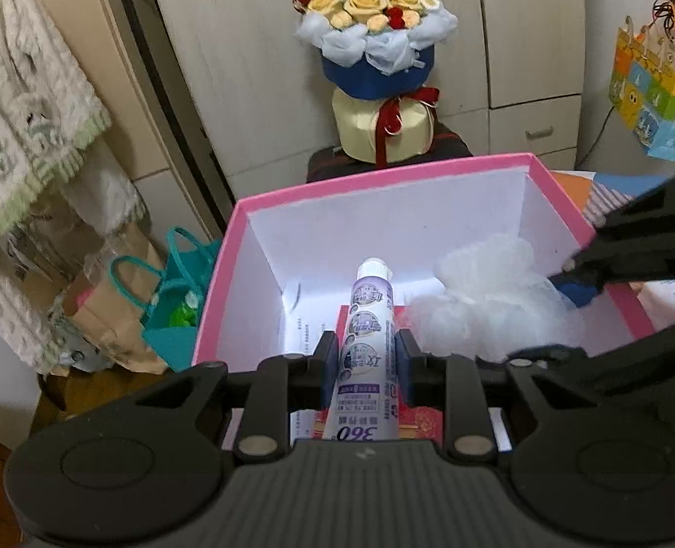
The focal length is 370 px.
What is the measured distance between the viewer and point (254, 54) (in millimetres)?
667

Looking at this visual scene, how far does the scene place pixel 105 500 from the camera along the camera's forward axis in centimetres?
4.0

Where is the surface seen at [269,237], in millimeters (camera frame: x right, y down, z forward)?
(-49, -26, 262)

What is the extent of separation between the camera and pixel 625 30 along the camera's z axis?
1.579ft

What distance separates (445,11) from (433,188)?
457 mm

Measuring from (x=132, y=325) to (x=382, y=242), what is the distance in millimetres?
804

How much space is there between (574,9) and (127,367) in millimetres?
1574

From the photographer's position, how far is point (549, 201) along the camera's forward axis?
19.3 centimetres

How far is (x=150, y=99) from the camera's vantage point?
0.802m

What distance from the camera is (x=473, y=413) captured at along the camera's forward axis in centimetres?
7.3

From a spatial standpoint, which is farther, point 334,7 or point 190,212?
point 190,212

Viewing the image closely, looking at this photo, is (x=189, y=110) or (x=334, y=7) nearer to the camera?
(x=334, y=7)

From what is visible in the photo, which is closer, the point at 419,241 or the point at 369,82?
the point at 419,241

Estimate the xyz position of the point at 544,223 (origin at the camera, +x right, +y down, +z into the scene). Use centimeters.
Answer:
(12.9, -3.1, 20.2)

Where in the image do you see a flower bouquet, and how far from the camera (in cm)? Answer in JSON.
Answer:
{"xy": [377, 18], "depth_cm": 44.3}

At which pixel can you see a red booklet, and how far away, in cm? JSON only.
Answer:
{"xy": [424, 418], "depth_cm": 21.3}

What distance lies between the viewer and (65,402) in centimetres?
106.7

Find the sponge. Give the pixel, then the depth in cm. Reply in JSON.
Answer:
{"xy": [488, 304], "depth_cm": 14.4}

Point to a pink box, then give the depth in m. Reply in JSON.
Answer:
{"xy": [385, 181], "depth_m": 0.230}

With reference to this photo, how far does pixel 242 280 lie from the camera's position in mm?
229

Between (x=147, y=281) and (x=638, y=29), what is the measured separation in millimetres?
1343
